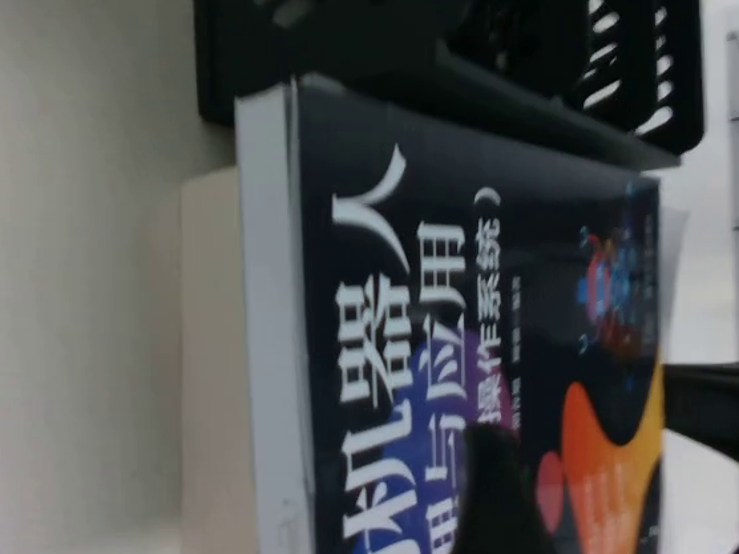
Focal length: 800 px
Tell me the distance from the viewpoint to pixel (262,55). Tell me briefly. It's roughly 263 mm from the lens.
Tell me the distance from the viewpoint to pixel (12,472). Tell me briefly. It's roughly 219 mm from the lens.
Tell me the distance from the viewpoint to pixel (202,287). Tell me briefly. It's roughly 261 mm from the lens.
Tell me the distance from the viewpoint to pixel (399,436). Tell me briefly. It's roughly 196 mm from the lens.
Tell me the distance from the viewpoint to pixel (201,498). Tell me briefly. It's roughly 256 mm from the lens.
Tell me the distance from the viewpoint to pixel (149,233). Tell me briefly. It's roughly 262 mm from the lens.
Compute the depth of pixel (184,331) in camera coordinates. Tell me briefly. The depth is 267 mm.
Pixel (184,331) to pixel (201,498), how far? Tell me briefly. Just about 55 mm.
